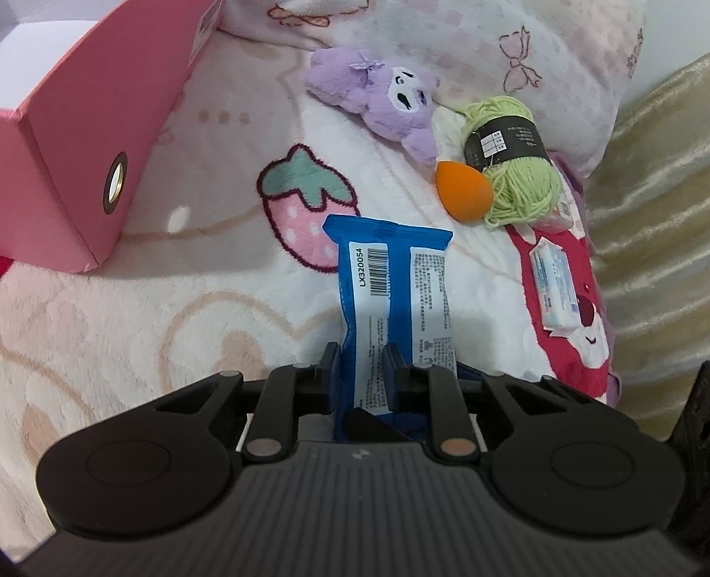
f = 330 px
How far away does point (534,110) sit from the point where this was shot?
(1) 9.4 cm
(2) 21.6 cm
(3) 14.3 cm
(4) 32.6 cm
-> 4
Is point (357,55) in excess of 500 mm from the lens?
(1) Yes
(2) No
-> 2
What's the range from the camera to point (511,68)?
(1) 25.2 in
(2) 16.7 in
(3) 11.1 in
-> 3
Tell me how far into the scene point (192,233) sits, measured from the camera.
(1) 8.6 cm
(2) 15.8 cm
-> 2
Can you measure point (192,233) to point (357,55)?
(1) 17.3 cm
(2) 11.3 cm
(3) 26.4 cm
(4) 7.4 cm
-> 1
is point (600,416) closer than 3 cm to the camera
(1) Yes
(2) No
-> 2
